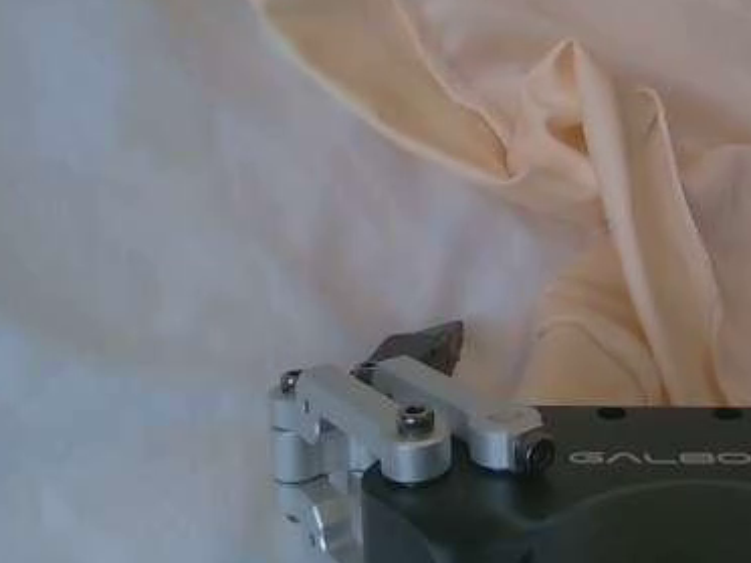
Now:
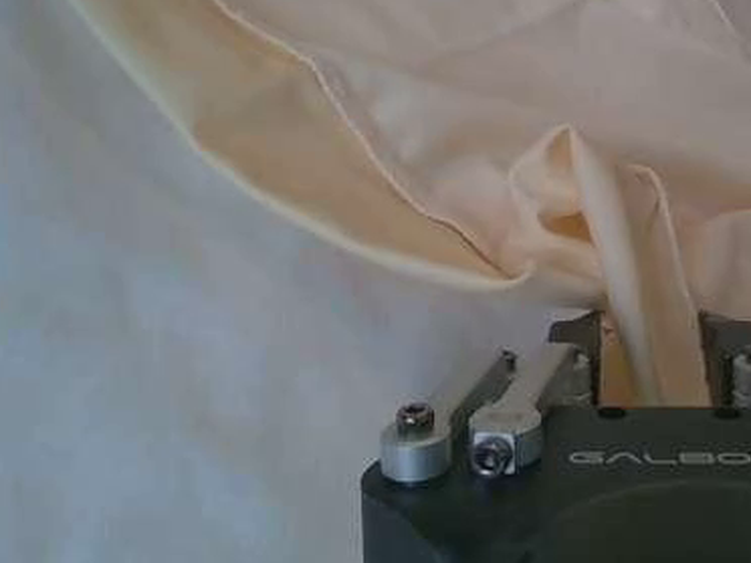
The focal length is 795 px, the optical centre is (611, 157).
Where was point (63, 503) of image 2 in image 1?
[166, 270]
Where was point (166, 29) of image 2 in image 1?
out of view
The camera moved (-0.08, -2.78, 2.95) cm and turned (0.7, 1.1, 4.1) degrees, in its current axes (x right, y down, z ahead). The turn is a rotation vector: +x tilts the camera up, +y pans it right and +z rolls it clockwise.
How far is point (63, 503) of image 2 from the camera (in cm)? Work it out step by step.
Same point in image 1: (166, 270)
Lens distortion: small
Without the rotation = (166, 270) rotated by (-0.7, -1.1, -4.1) degrees = (155, 314)
Shift in y = 314 - 503 = -189 px
Pixels from centre = 314 - 157 = 157 px
Depth = (focal length · move down - pixels from centre · move ahead) / shift = (795 · (-2.78) - 157 · 2.95) / (-189) = (-2210.1 - 463.15) / (-189) = -2673.25 / (-189) = 14.1 cm
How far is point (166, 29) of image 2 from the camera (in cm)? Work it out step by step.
Same point in image 1: out of view, so can't triangulate
Depth ≈ 21.1 cm
